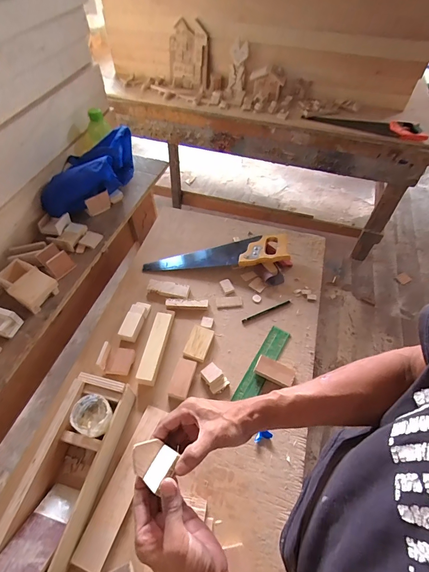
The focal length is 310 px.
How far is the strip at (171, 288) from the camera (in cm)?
81.6
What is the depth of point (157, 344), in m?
0.70
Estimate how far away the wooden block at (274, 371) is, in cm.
67.8
